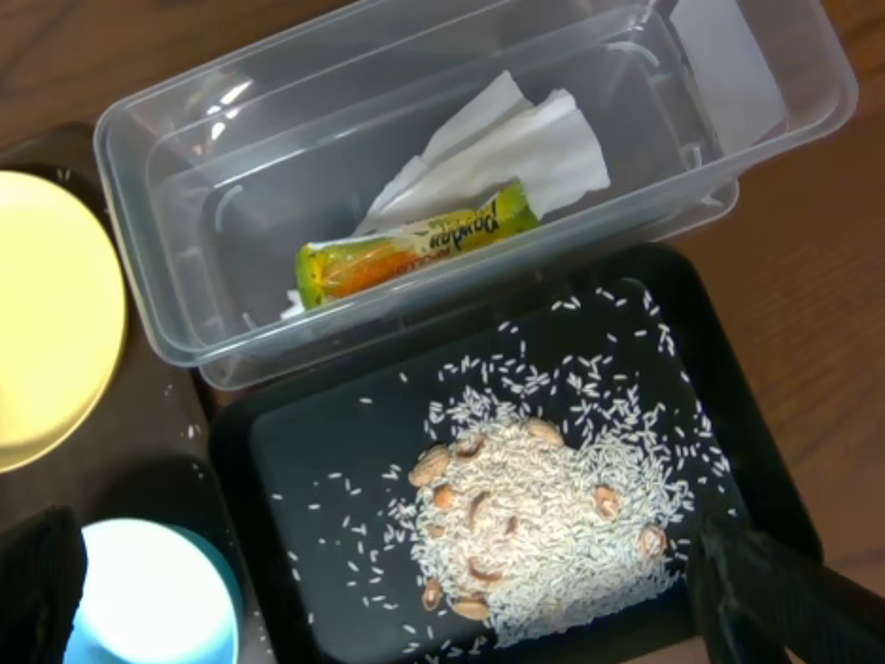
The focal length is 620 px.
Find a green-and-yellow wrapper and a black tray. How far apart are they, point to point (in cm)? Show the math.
Green-and-yellow wrapper: at (343, 265), depth: about 32.9 cm
Black tray: at (301, 432), depth: about 35.6 cm
Offset across the image: about 9.7 cm
Depth offset = 35.6 - 32.9 = 2.7 cm
Straight-line distance = sqrt(offset across the image^2 + depth offset^2) = sqrt(9.7^2 + 2.7^2) = 10.1 cm
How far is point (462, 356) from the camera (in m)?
0.353
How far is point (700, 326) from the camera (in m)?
0.336
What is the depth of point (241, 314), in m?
0.370
